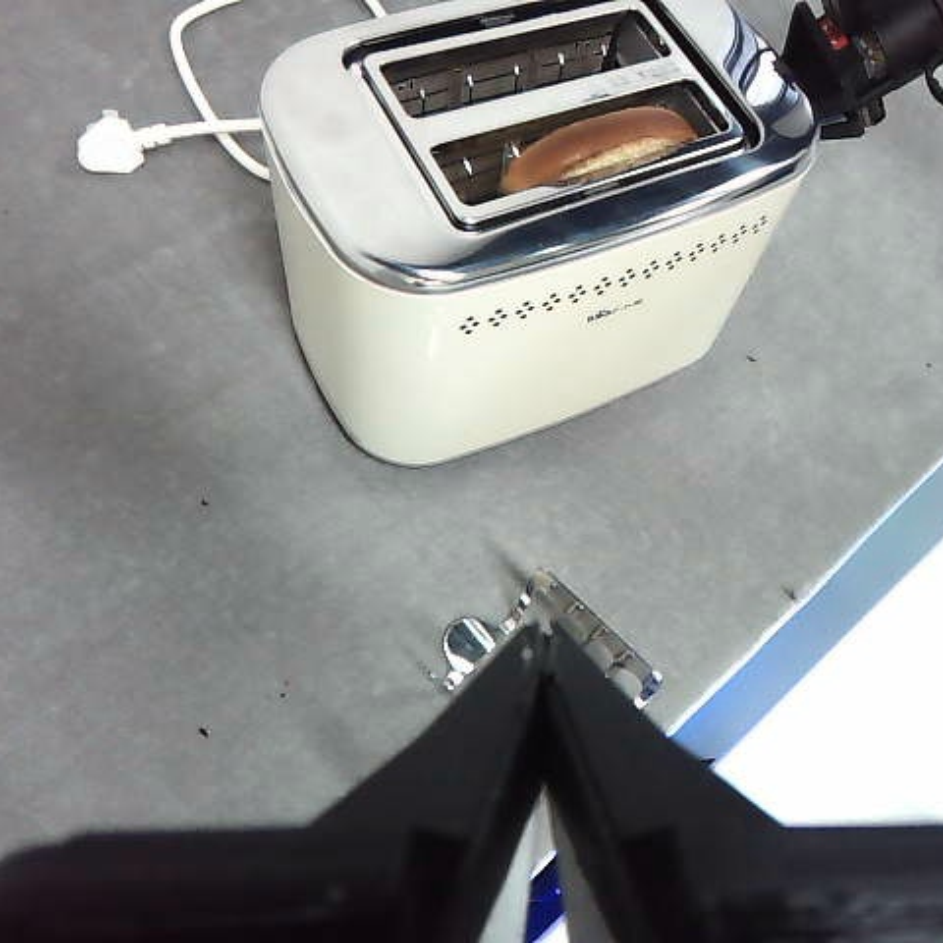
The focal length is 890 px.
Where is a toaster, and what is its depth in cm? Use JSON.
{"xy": [468, 313], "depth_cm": 37.3}
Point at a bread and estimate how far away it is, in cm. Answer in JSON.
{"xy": [602, 146], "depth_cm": 39.2}
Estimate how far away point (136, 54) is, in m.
0.619
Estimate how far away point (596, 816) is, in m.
0.083
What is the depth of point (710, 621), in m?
0.494
